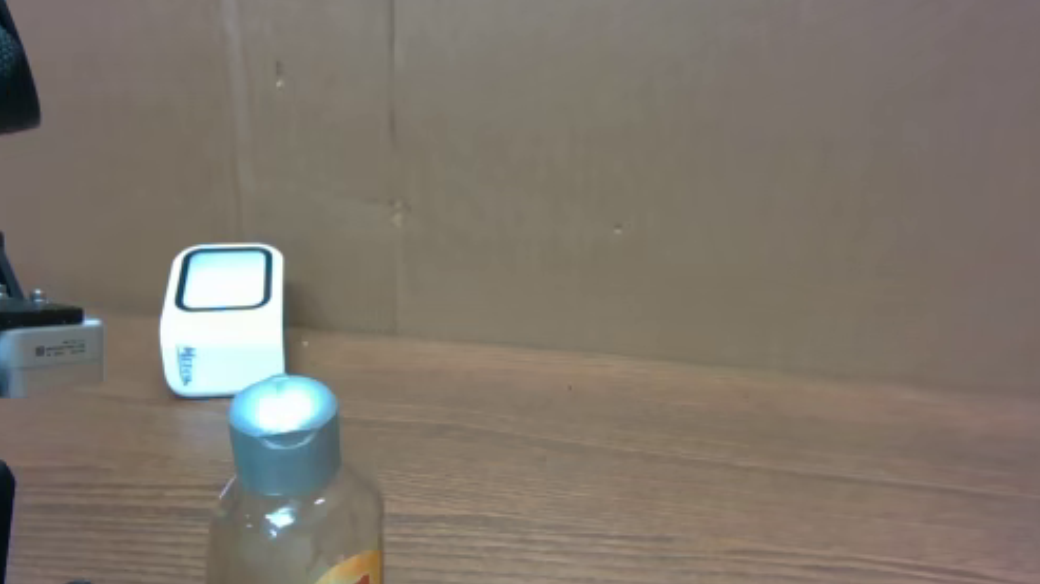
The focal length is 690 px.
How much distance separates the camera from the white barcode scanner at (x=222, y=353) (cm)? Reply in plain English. The camera sees the white barcode scanner at (x=222, y=353) at a depth of 51.4 cm.
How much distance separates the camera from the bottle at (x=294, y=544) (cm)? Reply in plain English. The camera sees the bottle at (x=294, y=544) at a depth of 19.7 cm.
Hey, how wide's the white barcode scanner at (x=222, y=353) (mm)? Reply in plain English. The width across the white barcode scanner at (x=222, y=353) works out to 88 mm.
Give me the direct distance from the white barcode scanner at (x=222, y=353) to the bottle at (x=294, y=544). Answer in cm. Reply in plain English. Between the white barcode scanner at (x=222, y=353) and the bottle at (x=294, y=544), the distance is 35.0 cm.
